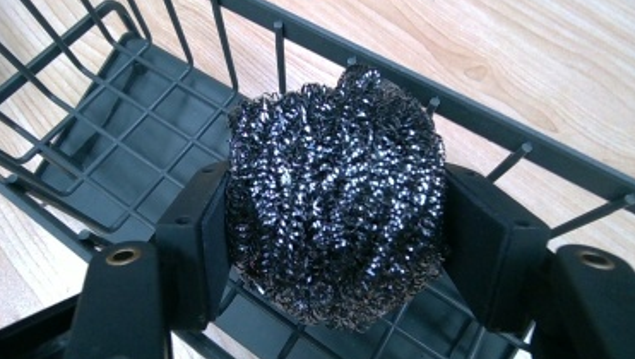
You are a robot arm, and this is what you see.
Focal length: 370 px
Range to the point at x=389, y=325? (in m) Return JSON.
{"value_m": 0.16}
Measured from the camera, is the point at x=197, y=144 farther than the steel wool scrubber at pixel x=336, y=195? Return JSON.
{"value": true}
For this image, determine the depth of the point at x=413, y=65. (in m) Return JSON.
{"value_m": 0.24}
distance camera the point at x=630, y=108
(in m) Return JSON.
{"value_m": 0.23}
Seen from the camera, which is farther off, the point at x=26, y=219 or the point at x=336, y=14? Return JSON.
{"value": "point at x=336, y=14"}
